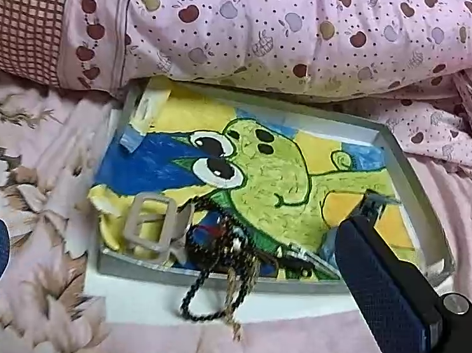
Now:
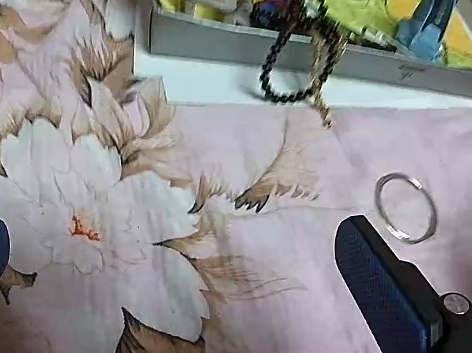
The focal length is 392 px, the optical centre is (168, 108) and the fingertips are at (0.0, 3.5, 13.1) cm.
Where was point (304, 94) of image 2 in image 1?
[220, 315]
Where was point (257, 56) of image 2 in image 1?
[184, 283]
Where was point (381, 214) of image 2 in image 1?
out of view
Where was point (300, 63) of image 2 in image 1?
[222, 285]
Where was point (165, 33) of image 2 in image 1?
[109, 263]
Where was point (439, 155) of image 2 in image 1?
out of view
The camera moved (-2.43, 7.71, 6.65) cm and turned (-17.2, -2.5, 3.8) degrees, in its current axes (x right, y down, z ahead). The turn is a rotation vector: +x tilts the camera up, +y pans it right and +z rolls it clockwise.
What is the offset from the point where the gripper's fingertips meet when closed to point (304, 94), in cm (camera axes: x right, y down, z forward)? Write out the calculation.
In image 1: (220, 315)
Lens distortion: too large to triangulate
Depth ≈ 22.9 cm
Right of the camera ≈ 8.4 cm
Down from the camera ≈ -0.8 cm
Offset = (right, down, depth) − fingertips = (8.4, -0.8, 22.9) − (0.0, 3.5, 13.1) = (8.4, -4.3, 9.8) cm
Is that point where the fingertips would close? no
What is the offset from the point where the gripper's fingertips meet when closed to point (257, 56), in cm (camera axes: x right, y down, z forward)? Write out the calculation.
In image 1: (184, 283)
Lens distortion: too large to triangulate
Depth ≈ 23.8 cm
Right of the camera ≈ 5.6 cm
Down from the camera ≈ -3.2 cm
Offset = (right, down, depth) − fingertips = (5.6, -3.2, 23.8) − (0.0, 3.5, 13.1) = (5.6, -6.7, 10.7) cm
Is that point where the fingertips would close? no
